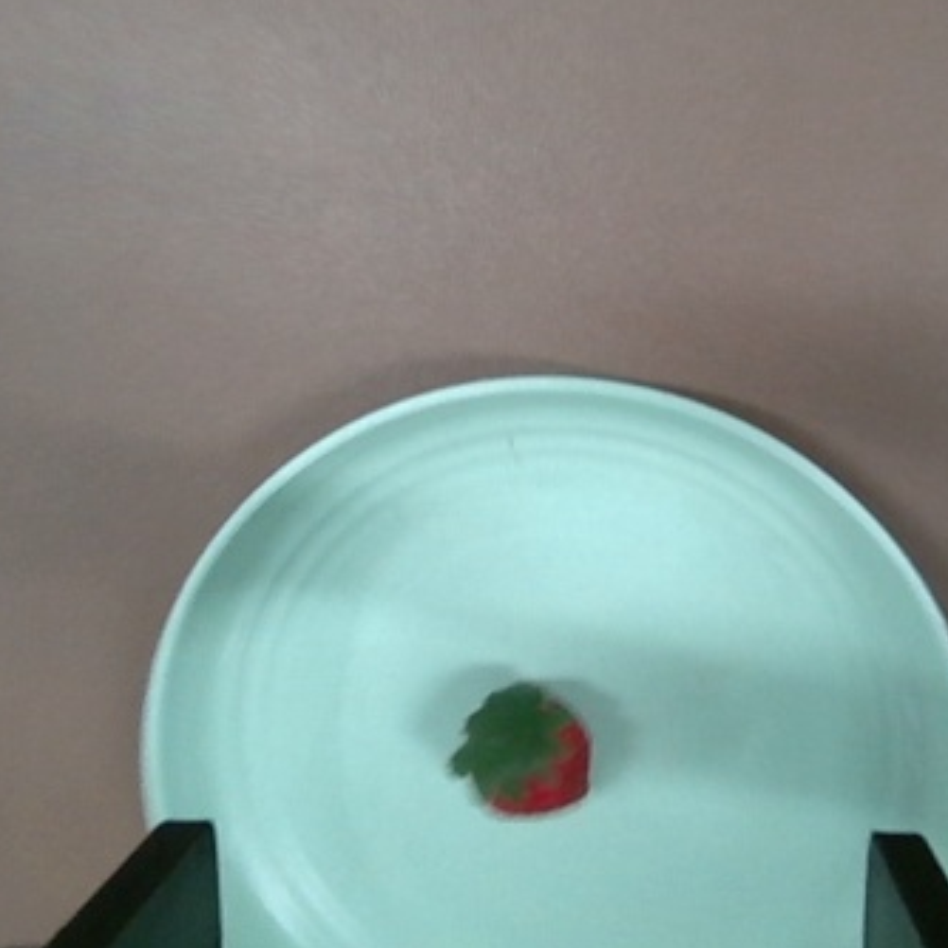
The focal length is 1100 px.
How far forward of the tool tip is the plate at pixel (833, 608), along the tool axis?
10.2 cm

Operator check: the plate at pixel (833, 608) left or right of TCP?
Right

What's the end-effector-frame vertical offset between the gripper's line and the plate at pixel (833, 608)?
Up by 2.2 cm

